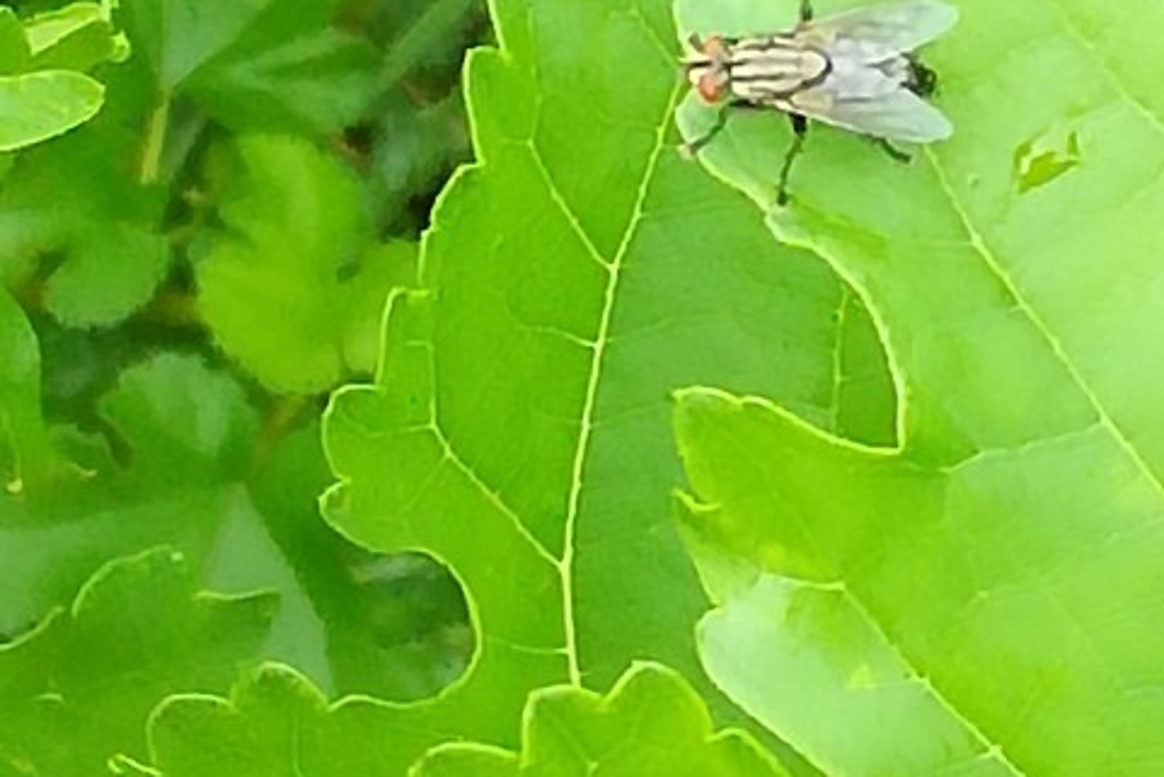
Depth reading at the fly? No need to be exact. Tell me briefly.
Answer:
The fly sits about 8in away.
